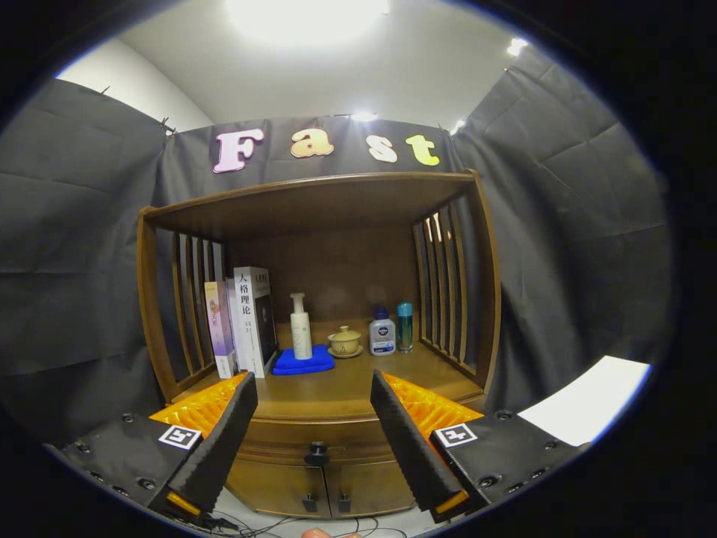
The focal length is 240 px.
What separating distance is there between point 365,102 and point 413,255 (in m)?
2.287

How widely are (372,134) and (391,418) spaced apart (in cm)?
158.3

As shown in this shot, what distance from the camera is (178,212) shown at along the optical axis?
30.6cm

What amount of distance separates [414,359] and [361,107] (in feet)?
8.455

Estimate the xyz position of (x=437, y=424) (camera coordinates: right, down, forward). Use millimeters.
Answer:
(37, 74, 80)

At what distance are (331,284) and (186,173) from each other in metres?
1.052

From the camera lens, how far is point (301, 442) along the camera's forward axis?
275 millimetres

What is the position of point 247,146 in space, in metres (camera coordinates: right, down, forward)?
(-0.569, -0.787, 1.080)

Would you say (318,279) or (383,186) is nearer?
(383,186)

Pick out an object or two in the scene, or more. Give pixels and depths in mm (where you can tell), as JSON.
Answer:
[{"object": "slim teal bottle", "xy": [405, 327], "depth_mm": 565}, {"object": "dark wooden cabinet", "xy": [312, 202], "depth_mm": 394}, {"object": "white pump bottle", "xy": [300, 329], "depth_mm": 531}, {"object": "folded blue cloth", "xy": [295, 366], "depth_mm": 464}, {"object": "pale ceiling", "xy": [349, 66]}, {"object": "brown wooden worktop", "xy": [342, 388], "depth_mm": 391}]

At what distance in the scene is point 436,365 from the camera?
18.37 inches

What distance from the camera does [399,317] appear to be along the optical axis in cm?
56.8

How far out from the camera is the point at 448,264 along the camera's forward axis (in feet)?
1.567

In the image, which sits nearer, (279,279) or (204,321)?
(204,321)

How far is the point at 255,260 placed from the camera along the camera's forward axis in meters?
0.633

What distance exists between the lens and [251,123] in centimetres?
111.7

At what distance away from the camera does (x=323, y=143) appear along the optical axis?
1189 millimetres

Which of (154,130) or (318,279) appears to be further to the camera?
(154,130)
